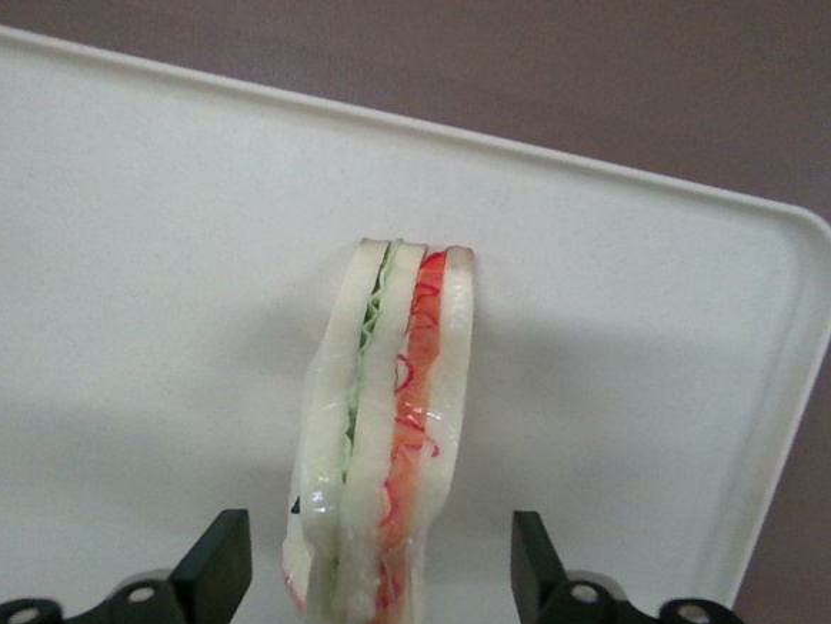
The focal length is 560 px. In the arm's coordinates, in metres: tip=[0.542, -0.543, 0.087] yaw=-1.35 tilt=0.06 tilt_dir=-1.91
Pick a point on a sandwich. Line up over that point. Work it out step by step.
Sandwich: pixel (384, 444)
Where the gripper would land: (384, 527)
Error right in the image ~ 0.001 m
Error up in the image ~ 0.026 m
Image right, in the arm's axes = (cos(yaw), sin(yaw)) = (cos(-1.35), sin(-1.35)) = (0.219, -0.976)
Image up, in the arm's axes = (-sin(yaw), cos(yaw)) = (0.976, 0.219)
Move = error right * image right + error up * image up = 0.001 * (0.219, -0.976) + 0.026 * (0.976, 0.219) = (0.026, 0.005) m
Goal = tip + move = (0.542, -0.543) + (0.026, 0.005) = (0.568, -0.538) m
Distance to move = sqrt(0.026**2 + 0.005**2) = 0.026 m
Already lined up (within 0.02 m)? 0.026 >= 0.02, so no
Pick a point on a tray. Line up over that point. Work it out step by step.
Tray: pixel (136, 259)
Where the gripper would land: (384, 527)
Error right in the image ~ -0.098 m
Error up in the image ~ 0.076 m
Image right, in the arm's axes = (cos(yaw), sin(yaw)) = (cos(-1.35), sin(-1.35)) = (0.219, -0.976)
Image up, in the arm's axes = (-sin(yaw), cos(yaw)) = (0.976, 0.219)
Move = error right * image right + error up * image up = -0.098 * (0.219, -0.976) + 0.076 * (0.976, 0.219) = (0.053, 0.112) m
Goal = tip + move = (0.542, -0.543) + (0.053, 0.112) = (0.595, -0.431) m
Distance to move = sqrt(0.053**2 + 0.112**2) = 0.124 m
Already lined up (within 0.02 m)? 0.124 >= 0.02, so no
